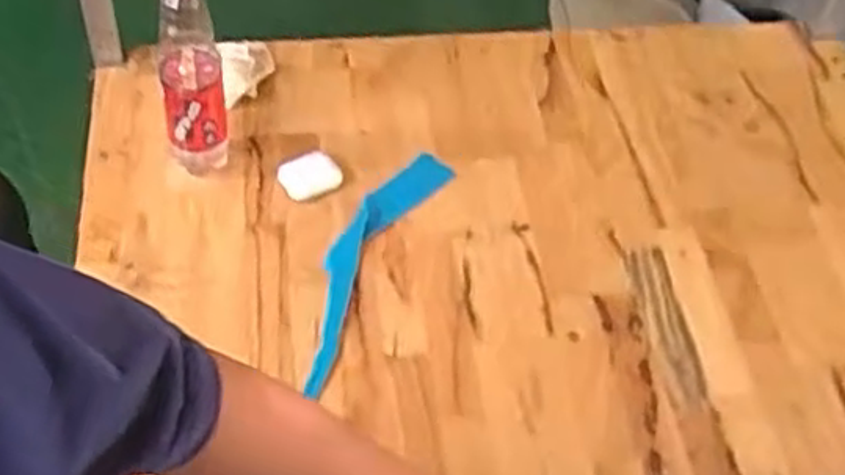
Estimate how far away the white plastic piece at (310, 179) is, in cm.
94.6
